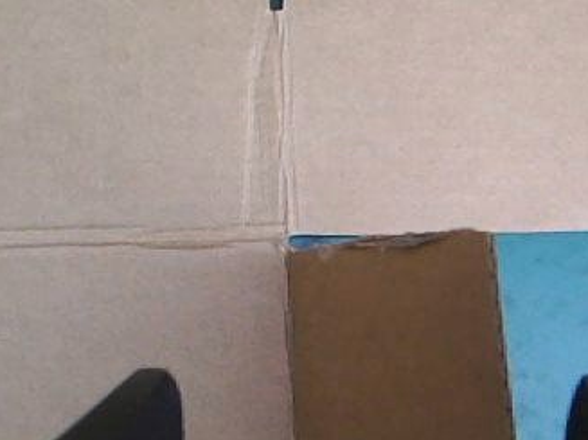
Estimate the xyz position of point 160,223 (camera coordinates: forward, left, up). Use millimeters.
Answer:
(220, 32, -1)

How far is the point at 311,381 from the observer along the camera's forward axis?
206 mm

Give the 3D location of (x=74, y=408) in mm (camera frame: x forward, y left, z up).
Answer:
(211, 50, -43)

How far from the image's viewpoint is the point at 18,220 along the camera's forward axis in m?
0.214

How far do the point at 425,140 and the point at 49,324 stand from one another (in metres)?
0.104

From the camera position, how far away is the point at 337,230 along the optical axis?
227mm

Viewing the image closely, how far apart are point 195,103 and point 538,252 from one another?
0.324 feet

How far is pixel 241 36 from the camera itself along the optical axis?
9.05 inches

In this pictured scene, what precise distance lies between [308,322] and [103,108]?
0.238ft

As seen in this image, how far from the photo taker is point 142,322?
0.708 feet

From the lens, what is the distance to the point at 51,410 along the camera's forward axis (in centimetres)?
21.0

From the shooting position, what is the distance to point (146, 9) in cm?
22.7

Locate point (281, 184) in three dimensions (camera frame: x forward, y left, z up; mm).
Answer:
(226, 3, 9)

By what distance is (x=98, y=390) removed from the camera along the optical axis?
21.2 centimetres

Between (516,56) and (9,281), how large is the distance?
0.143 m

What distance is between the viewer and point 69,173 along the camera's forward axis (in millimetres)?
218

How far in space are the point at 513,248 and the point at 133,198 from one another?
0.326 feet

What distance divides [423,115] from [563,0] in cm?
5.6
